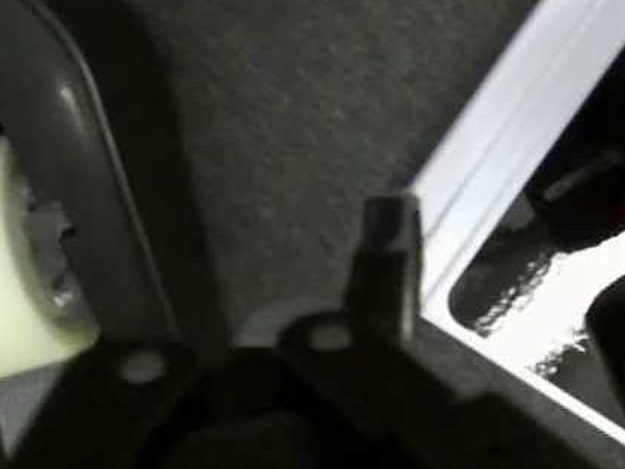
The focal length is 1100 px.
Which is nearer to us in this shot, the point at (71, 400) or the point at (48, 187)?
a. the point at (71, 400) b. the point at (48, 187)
a

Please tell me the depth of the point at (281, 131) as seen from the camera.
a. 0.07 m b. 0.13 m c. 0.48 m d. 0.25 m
d

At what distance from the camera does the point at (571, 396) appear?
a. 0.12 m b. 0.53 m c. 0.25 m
c

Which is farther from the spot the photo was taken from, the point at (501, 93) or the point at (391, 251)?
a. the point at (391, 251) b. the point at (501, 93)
b

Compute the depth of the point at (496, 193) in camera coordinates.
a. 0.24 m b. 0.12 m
a

